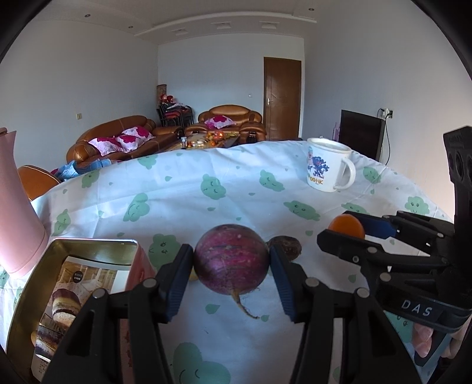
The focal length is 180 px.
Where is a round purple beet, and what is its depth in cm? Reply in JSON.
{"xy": [232, 256], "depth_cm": 10.1}
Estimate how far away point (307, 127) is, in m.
3.522
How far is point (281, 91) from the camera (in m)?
3.511
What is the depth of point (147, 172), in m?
0.322
